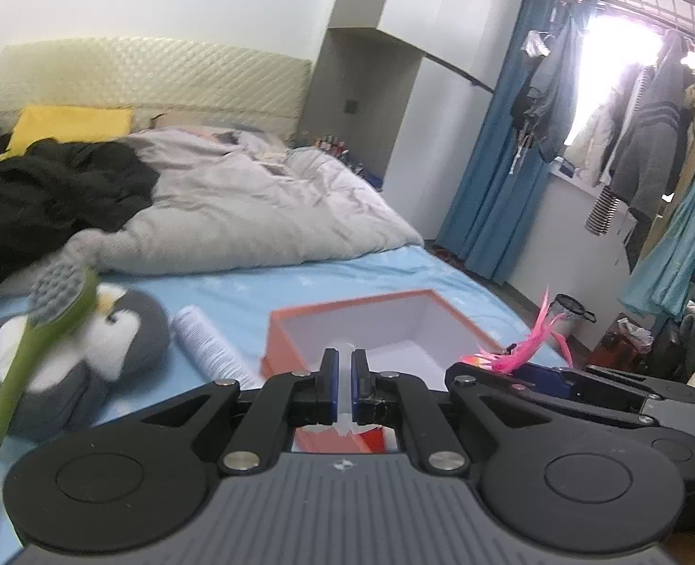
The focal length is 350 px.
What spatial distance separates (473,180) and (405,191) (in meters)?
0.589

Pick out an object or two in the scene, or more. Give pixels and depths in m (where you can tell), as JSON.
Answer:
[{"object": "orange box", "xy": [300, 326], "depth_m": 0.476}, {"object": "grey duvet", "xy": [263, 208], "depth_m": 0.743}, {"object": "white roll", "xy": [211, 347], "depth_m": 0.442}, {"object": "yellow pillow", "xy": [72, 124], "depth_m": 1.081}, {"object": "green stem", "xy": [16, 380]}]

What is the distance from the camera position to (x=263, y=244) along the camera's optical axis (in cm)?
68.7

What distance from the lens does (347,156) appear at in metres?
2.033

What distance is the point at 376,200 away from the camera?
120.8cm

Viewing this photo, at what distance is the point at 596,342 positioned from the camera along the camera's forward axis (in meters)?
1.796

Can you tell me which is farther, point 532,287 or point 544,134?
point 532,287

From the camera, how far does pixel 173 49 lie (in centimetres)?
129.0

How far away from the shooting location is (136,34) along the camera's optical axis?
1.172 m

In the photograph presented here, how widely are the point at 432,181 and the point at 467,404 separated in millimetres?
2283

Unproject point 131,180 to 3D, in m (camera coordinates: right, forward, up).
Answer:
(-0.515, 0.686, 0.239)

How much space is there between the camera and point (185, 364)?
1.507 ft

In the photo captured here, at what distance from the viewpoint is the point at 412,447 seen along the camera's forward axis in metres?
0.066

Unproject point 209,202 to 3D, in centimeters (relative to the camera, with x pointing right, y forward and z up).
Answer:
(-29.7, 69.6, 17.1)

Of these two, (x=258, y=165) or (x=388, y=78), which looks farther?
(x=388, y=78)

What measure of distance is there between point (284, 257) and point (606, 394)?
65.3 centimetres

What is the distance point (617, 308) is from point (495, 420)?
2295 millimetres

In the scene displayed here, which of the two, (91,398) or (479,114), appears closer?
(91,398)
